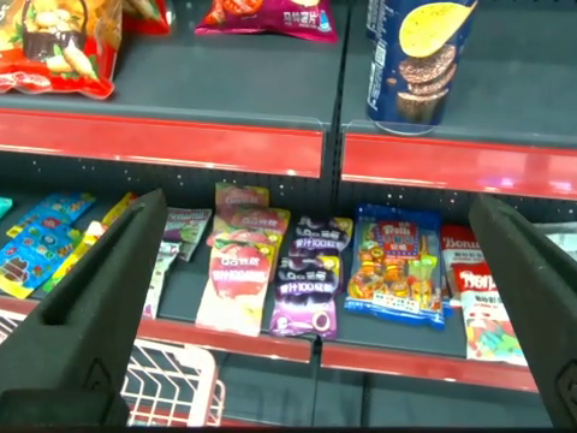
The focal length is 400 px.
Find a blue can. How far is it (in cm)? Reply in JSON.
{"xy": [424, 28], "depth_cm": 26.9}
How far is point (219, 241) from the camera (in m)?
0.722
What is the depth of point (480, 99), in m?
0.363
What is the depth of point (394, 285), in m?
0.665
